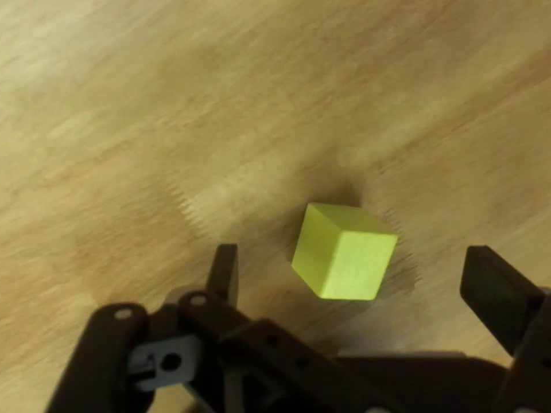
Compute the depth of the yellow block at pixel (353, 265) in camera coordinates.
176 mm.
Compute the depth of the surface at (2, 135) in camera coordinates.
150 mm.
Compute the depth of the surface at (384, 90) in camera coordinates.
182 mm.
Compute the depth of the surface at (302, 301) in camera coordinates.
219 mm.
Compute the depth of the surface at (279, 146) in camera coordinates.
180 mm.
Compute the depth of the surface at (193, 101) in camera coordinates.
163 mm.
